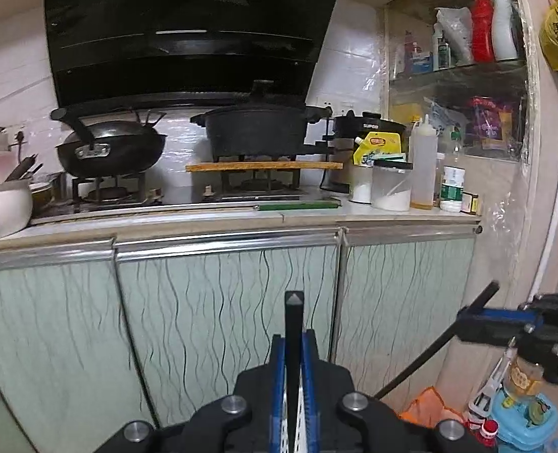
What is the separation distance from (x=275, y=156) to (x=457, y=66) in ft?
2.203

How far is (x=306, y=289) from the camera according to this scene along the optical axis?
0.640 m

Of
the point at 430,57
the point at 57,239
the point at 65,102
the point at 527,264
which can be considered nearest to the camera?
the point at 57,239

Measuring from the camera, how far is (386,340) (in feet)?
2.363

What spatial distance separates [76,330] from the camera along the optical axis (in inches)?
20.45

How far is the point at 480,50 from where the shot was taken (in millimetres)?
690

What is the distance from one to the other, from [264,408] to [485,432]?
2.631 ft

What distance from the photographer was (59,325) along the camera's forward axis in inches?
19.94

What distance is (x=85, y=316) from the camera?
52.1cm

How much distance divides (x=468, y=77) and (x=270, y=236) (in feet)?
2.647

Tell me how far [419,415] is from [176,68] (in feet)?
4.208

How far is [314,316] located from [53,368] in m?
0.627

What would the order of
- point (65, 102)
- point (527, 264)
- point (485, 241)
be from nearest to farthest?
1. point (527, 264)
2. point (485, 241)
3. point (65, 102)

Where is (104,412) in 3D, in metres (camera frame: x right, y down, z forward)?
(-0.438, 0.437, 0.571)

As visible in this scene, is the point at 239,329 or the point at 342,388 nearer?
the point at 342,388

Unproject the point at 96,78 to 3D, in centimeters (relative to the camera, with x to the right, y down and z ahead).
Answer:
(-59.9, -51.3, 81.9)

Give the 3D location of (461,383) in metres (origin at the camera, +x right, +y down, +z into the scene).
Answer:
(0.578, 0.476, 0.759)

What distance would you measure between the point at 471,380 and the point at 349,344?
0.453 meters

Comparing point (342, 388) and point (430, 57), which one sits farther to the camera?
point (430, 57)

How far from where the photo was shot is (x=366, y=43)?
3.668 ft

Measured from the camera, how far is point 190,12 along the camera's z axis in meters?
0.744

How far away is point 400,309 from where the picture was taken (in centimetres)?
70.9
